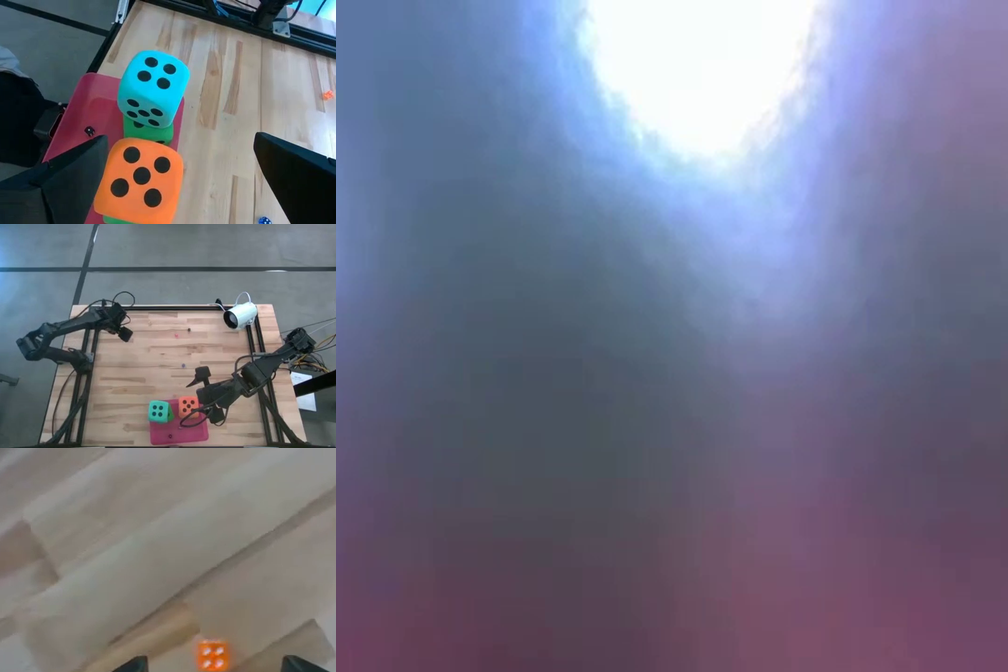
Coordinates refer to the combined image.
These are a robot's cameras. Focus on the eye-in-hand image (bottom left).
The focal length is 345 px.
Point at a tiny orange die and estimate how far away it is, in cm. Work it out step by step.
Pixel: (213, 657)
Endpoints: (197, 656), (229, 656)
Size in the image = 229 - 197 = 32 px
Real size ≈ 1.6 cm
Depth = focal length * real size / size in the image = 345 * 1.6 / 32 = 17.2 cm
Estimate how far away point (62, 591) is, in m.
0.18
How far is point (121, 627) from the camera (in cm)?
18.1
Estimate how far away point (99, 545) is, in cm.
18.2
